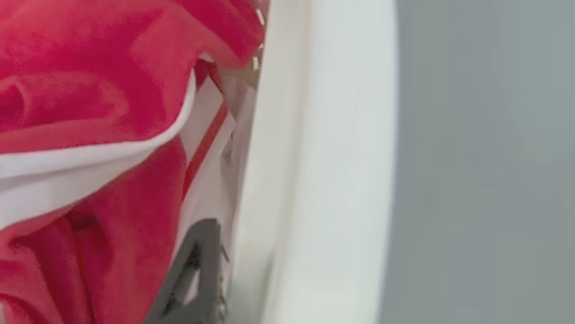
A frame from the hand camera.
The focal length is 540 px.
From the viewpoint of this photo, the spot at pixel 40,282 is 4.9 in away.
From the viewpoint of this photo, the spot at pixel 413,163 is 8.1 in away.
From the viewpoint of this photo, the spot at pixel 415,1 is 8.2 in away.
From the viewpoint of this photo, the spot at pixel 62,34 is 4.4 in away.
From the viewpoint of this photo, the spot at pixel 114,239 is 5.4 in away.
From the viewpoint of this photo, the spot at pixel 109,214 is 5.3 in away.
